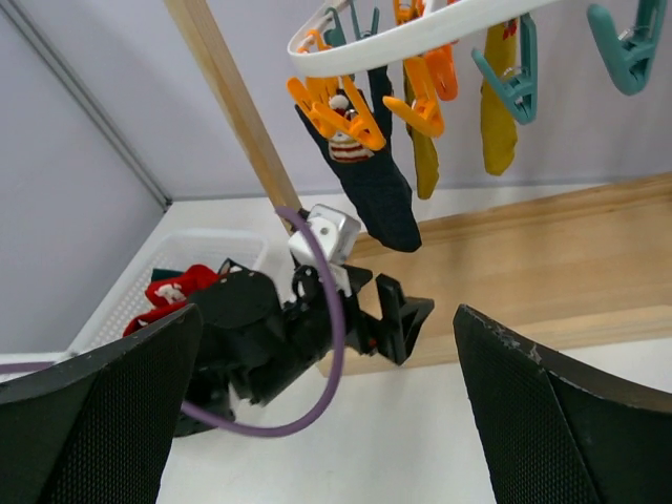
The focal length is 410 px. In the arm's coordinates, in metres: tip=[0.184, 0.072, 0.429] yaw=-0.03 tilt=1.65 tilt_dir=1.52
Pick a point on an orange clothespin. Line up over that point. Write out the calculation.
Orange clothespin: pixel (362, 128)
Spot straight below the gripper: below the image
Error right in the image ≈ 0.013 m
Error up in the image ≈ 0.211 m
Image right, in the arm's axes = (cos(yaw), sin(yaw)) = (cos(-0.03), sin(-0.03)) = (1.000, -0.030)
Image up, in the arm's axes = (-sin(yaw), cos(yaw)) = (0.030, 1.000)
Move = error right · image right + error up · image up = 0.013 · (1.000, -0.030) + 0.211 · (0.030, 1.000) = (0.019, 0.211) m
Goal = tip + move = (0.184, 0.072) + (0.019, 0.211) = (0.203, 0.283) m
Length of the move = √(0.019² + 0.211²) = 0.212 m
Lined up to begin with (within 0.02 m)? 0.212 ≥ 0.02, so no
